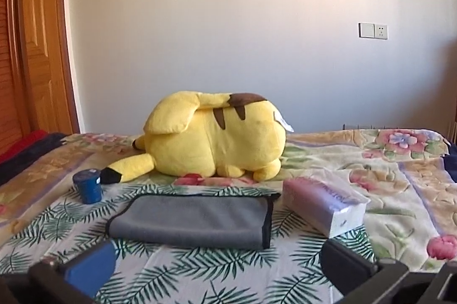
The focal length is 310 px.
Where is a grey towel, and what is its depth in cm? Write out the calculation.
Location: (179, 221)
Edges: (108, 222), (271, 222)
Size in the image = 271 - 108 = 163 px
Physical size ≈ 29.1 cm
Depth = focal length × physical size / size in the image = 310 × 29.1 / 163 = 55.3 cm
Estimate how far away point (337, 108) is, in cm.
164.0
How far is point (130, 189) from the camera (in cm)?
72.2
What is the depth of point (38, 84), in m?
1.571
